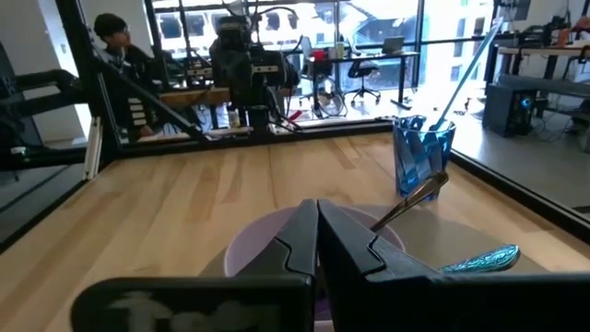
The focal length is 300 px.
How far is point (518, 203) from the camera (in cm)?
43.2
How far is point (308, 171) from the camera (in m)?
0.590
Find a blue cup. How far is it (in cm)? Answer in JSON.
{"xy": [422, 143], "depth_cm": 42.0}
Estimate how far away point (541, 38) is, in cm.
317.5
